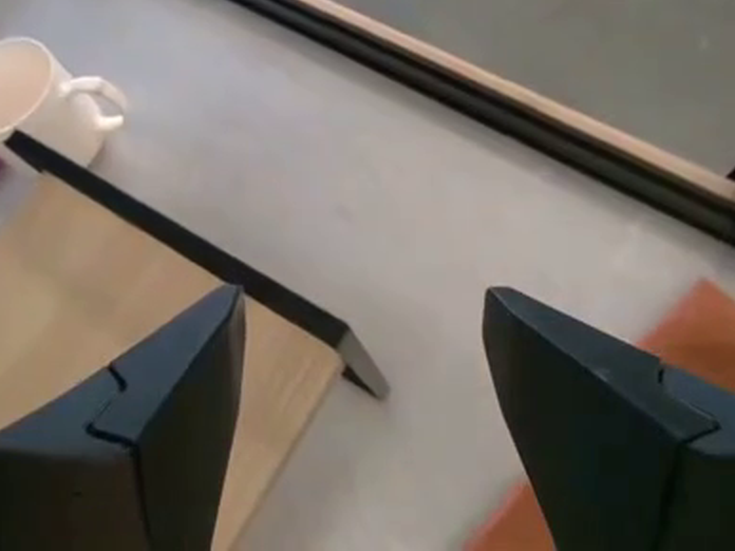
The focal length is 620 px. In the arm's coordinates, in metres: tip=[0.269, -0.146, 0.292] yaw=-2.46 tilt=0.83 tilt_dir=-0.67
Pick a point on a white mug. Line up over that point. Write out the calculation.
White mug: pixel (18, 94)
Going straight down, the gripper lands at: (453, 446)
Offset right in the picture ≈ -0.289 m
Offset up in the picture ≈ 0.236 m
Picture right, in the arm's axes = (cos(yaw), sin(yaw)) = (cos(-2.46), sin(-2.46)) = (-0.777, -0.630)
Picture up, in the arm's axes = (-sin(yaw), cos(yaw)) = (0.630, -0.777)
Move = offset right × picture right + offset up × picture up = -0.289 × (-0.777, -0.630) + 0.236 × (0.630, -0.777) = (0.373, -0.001) m
Goal = tip + move = (0.269, -0.146) + (0.373, -0.001) = (0.642, -0.147) m
Distance to move = √(0.373² + (-0.001)²) = 0.373 m
Already lined up (within 0.02 m)? 0.373 ≥ 0.02, so no
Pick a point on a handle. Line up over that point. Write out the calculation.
Handle: pixel (90, 84)
Going straight down, the gripper lands at: (453, 446)
Offset right in the picture ≈ -0.252 m
Offset up in the picture ≈ 0.259 m
Picture right, in the arm's axes = (cos(yaw), sin(yaw)) = (cos(-2.46), sin(-2.46)) = (-0.777, -0.630)
Picture up, in the arm's axes = (-sin(yaw), cos(yaw)) = (0.630, -0.777)
Move = offset right × picture right + offset up × picture up = -0.252 × (-0.777, -0.630) + 0.259 × (0.630, -0.777) = (0.359, -0.042) m
Goal = tip + move = (0.269, -0.146) + (0.359, -0.042) = (0.628, -0.188) m
Distance to move = √(0.359² + (-0.042)²) = 0.361 m
Already lined up (within 0.02 m)? 0.361 ≥ 0.02, so no
